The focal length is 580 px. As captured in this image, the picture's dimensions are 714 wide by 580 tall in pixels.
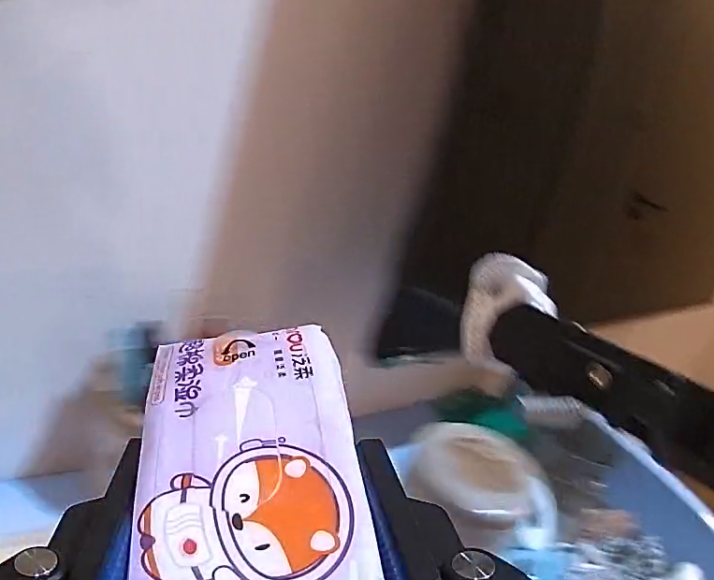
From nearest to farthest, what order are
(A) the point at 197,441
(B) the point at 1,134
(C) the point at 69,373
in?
(A) the point at 197,441, (B) the point at 1,134, (C) the point at 69,373

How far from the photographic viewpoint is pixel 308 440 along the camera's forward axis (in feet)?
0.314

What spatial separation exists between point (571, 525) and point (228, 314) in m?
0.379

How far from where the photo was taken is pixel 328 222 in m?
0.404

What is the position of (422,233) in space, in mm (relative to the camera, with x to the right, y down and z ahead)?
(43, -37, 376)

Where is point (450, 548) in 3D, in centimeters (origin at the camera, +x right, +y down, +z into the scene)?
(1.6, 4.0, 8.5)

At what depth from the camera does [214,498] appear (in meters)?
0.087

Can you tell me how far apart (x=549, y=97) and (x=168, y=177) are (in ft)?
0.795

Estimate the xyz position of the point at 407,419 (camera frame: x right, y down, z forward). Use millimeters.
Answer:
(57, 138, 613)

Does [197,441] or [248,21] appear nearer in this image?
[197,441]

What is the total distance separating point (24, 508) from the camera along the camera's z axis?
1.182 ft

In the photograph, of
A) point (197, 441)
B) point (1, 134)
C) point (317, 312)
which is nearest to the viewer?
point (197, 441)

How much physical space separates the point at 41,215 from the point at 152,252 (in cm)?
7.4

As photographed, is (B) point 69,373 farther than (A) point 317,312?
No

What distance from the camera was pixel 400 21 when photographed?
1.213ft

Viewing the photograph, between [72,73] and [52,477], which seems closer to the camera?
[72,73]

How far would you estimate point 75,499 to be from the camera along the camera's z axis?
0.384 metres

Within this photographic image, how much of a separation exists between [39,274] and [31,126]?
0.293ft

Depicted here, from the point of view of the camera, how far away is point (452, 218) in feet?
1.198

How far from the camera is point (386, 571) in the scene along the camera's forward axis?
83mm

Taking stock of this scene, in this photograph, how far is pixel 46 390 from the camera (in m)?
0.337

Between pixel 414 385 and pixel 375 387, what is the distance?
6.2 centimetres

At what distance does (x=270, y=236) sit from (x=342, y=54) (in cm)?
13.1
